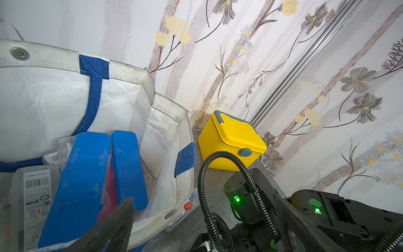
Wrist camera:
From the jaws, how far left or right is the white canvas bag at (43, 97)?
left by 245 millimetres

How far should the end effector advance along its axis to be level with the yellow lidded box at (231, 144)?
approximately 306 millimetres

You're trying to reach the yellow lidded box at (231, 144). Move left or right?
right

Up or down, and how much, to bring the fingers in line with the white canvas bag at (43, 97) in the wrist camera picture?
up by 25 millimetres

